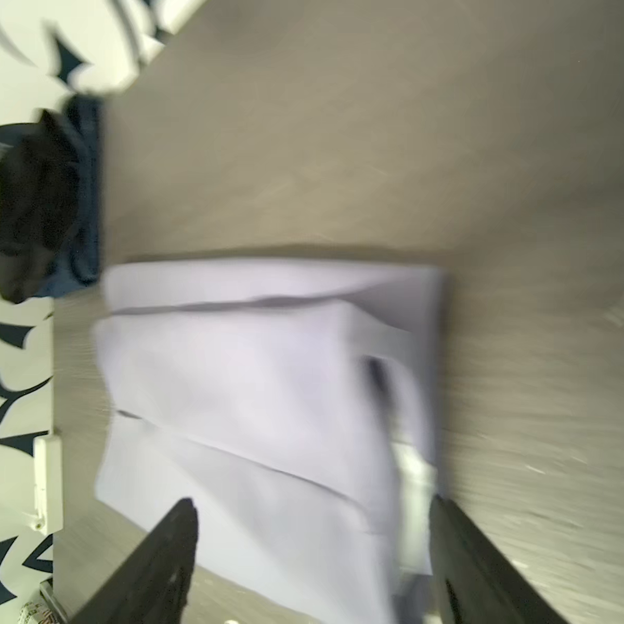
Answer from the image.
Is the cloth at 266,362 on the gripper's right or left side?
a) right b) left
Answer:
b
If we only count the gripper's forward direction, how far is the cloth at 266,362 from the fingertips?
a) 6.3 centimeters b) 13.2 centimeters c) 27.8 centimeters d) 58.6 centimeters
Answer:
b
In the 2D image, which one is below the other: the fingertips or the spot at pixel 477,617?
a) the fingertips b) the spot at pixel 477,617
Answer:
b
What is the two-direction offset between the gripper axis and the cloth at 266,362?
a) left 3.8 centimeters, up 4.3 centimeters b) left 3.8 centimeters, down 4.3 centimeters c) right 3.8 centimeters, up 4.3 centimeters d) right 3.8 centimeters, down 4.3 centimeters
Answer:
b
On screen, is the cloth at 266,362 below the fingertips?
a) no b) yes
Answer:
a
